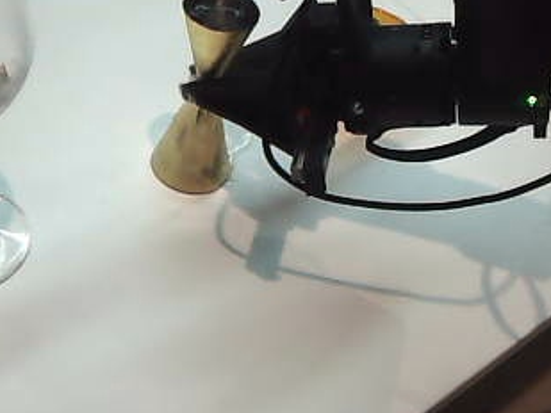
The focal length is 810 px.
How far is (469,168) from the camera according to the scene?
58.9cm

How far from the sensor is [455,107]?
1.410ft

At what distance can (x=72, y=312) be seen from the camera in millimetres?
441

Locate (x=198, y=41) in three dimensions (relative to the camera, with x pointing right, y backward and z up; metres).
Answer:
(-0.042, -0.439, 0.091)

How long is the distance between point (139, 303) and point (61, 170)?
11.0 centimetres

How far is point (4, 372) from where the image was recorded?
410mm

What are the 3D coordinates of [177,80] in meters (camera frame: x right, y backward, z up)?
(-0.071, -0.582, 0.092)

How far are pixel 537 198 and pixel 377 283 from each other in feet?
0.515

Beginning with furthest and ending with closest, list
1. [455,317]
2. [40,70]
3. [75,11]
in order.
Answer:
[75,11], [40,70], [455,317]

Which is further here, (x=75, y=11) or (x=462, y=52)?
(x=75, y=11)

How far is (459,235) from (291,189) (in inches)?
4.51

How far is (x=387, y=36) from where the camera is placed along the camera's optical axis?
429 millimetres

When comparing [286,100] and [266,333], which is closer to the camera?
[286,100]

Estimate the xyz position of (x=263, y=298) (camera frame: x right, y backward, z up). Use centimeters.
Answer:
(-0.7, -47.5, -5.3)

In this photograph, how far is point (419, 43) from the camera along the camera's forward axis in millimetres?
425

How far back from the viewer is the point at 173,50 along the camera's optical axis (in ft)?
1.979

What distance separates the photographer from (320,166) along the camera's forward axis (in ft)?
1.337

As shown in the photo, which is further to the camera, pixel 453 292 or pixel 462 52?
pixel 453 292

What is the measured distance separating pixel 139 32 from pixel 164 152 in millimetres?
142

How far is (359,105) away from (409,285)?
13.0 cm

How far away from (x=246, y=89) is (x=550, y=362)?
1046 millimetres

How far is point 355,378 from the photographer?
45.4cm

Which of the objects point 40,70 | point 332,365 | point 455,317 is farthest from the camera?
point 40,70
